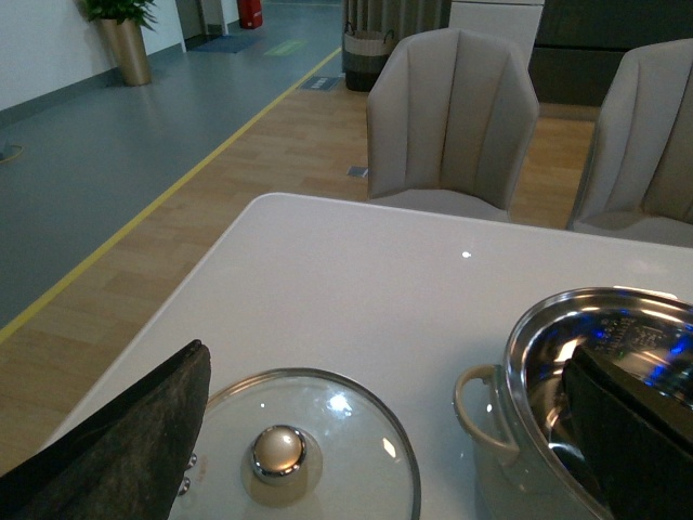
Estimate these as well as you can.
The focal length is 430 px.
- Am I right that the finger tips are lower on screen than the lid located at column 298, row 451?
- no
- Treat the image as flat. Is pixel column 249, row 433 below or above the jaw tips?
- below
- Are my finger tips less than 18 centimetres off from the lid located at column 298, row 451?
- no
